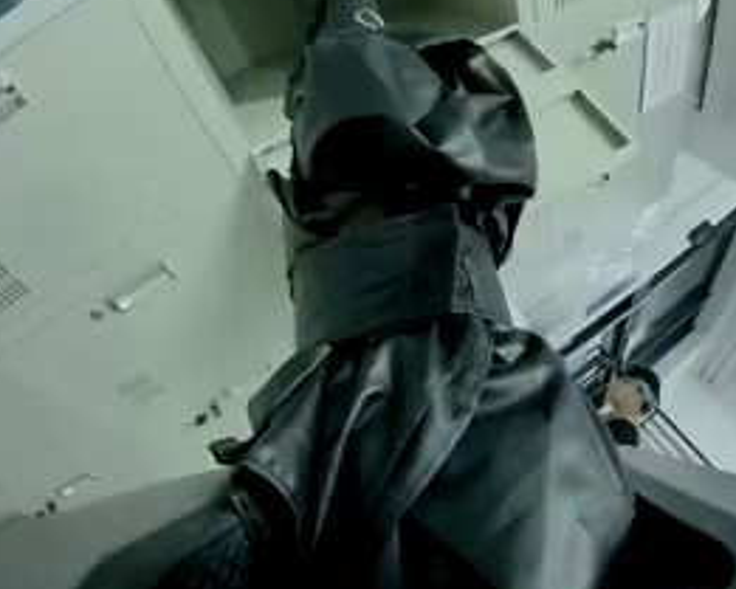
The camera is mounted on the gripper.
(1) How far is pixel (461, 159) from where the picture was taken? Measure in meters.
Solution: Maybe 0.116 m.
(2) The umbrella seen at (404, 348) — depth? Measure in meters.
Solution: 0.104 m or so.
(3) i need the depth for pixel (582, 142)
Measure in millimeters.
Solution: The depth is 453 mm.
